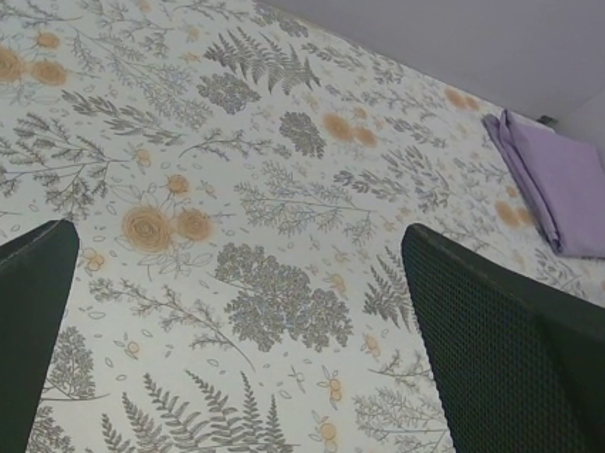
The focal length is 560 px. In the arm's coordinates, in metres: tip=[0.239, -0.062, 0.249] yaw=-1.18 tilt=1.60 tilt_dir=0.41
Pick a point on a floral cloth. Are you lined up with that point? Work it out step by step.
Floral cloth: at (10, 71)
Spot straight below the gripper: (24, 449)
Offset right in the image: about -0.084 m
Offset up in the image: about 0.268 m
Image right, in the arm's axes = (cos(yaw), sin(yaw)) = (cos(-1.18), sin(-1.18)) = (0.381, -0.925)
Image up, in the arm's axes = (-sin(yaw), cos(yaw)) = (0.925, 0.381)
Move = offset right * image right + offset up * image up = -0.084 * (0.381, -0.925) + 0.268 * (0.925, 0.381) = (0.216, 0.180) m
Target = tip + move = (0.239, -0.062) + (0.216, 0.180) = (0.455, 0.118) m
Length of the move = sqrt(0.216^2 + 0.180^2) = 0.281 m
Lined up (within 0.02 m)? 0.281 >= 0.02, so no
